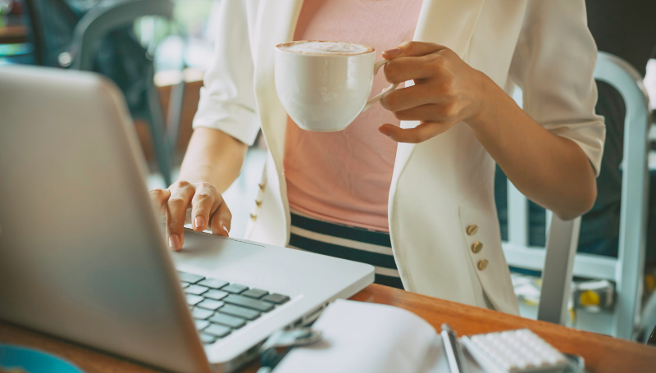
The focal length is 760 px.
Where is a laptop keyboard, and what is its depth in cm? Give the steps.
Position in the image: (225, 305)
Endpoints: (187, 302), (288, 300)
Size in pixels = sqrt((288 - 187)^2 + (302 - 300)^2) = 101 px
Actual size ≈ 8.2 cm
Distance = focal length * actual size / size in pixels = 760 * 8.2 / 101 = 61.7 cm
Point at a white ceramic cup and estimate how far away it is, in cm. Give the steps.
Position in the image: (325, 86)
Endpoints: (276, 84), (396, 86)
Size in pixels = sqrt((396 - 276)^2 + (86 - 84)^2) = 120 px
Actual size ≈ 10.6 cm
Distance = focal length * actual size / size in pixels = 760 * 10.6 / 120 = 67.1 cm
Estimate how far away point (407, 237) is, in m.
0.88
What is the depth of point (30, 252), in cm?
53.5
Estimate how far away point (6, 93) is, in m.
0.48
